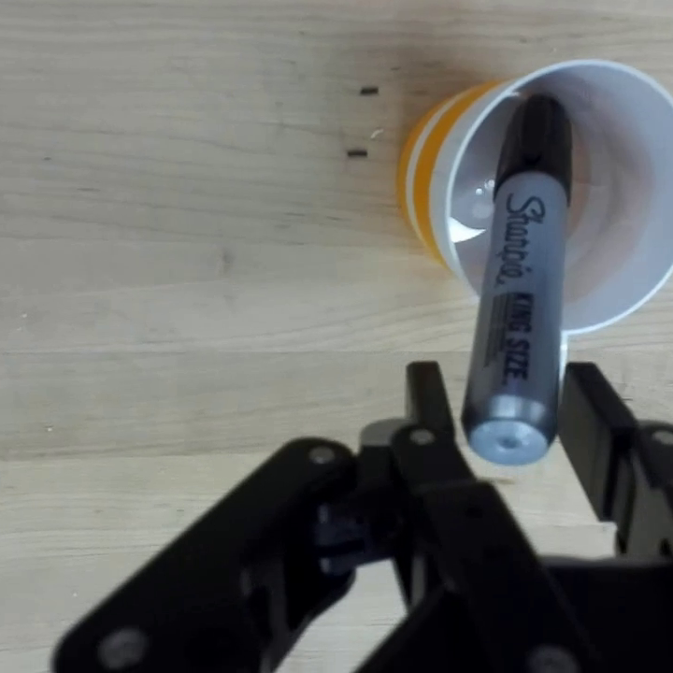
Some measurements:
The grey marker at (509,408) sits 14.3 centimeters from the camera.
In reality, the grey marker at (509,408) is 1.9 centimeters wide.
